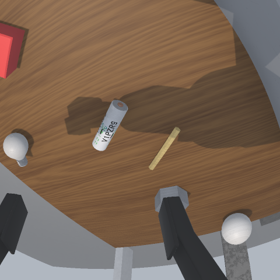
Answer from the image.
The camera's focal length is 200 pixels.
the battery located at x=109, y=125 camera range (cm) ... 16.5
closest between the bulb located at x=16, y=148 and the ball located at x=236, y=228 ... bulb
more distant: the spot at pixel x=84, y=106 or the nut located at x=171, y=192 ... nut located at x=171, y=192
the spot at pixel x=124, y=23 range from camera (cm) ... 12.3
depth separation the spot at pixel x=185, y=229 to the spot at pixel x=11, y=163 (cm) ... 12.1
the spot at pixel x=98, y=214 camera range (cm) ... 30.5
